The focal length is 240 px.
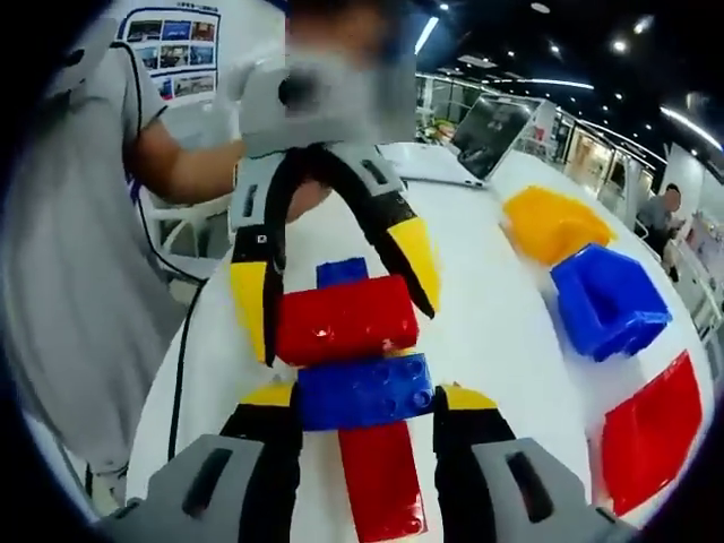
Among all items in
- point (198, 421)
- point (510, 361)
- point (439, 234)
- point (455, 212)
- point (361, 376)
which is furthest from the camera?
point (455, 212)

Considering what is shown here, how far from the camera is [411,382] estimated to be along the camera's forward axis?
0.306 feet

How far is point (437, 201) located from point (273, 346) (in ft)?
1.193

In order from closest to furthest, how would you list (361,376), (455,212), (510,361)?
1. (361,376)
2. (510,361)
3. (455,212)

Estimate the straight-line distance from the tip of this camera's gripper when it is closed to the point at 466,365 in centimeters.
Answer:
8.0

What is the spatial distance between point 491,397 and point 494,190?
1.532ft

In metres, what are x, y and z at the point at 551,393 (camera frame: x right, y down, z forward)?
(0.158, 0.103, 0.139)

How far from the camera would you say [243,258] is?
104 mm

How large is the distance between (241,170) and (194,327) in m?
0.153

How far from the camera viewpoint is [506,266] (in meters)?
0.263

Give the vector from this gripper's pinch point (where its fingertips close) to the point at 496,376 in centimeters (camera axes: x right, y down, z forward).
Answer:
(9.2, 2.8, 3.1)

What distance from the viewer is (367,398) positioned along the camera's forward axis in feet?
0.290

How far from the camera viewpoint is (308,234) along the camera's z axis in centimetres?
29.3

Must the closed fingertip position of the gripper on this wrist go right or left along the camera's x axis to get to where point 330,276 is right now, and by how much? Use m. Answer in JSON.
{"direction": "left", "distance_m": 0.032}

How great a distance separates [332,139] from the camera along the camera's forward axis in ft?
0.448

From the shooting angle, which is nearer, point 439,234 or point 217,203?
point 439,234

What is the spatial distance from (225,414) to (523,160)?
1322mm

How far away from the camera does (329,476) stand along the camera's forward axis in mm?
105

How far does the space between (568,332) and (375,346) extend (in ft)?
0.758

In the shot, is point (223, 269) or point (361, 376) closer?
point (361, 376)

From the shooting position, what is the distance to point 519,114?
0.354 metres

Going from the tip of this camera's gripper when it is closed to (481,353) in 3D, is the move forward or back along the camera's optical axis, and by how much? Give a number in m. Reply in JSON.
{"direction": "forward", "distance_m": 0.048}

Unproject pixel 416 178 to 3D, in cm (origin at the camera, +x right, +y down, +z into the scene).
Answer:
(10.0, -19.2, 45.0)

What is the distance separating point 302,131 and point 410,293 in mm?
115

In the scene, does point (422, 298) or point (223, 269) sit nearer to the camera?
point (422, 298)

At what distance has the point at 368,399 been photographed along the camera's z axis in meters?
0.088

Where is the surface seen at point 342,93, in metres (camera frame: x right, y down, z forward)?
(-0.014, -0.103, 0.108)
